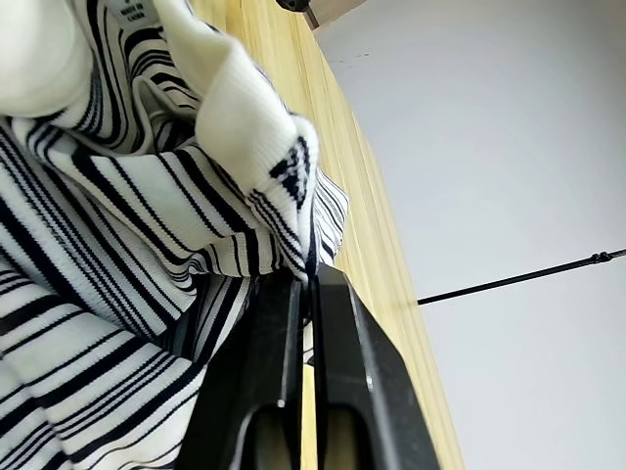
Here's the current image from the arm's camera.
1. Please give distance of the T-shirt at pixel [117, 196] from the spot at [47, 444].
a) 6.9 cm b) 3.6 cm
a
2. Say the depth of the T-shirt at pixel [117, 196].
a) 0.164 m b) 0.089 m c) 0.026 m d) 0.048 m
b
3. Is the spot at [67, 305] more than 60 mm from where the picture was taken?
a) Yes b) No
a
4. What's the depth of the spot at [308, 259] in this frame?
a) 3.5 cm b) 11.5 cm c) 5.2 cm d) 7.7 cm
d
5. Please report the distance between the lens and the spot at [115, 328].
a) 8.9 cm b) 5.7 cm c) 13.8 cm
a
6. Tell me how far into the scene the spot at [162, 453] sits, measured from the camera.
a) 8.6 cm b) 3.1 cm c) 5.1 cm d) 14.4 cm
a
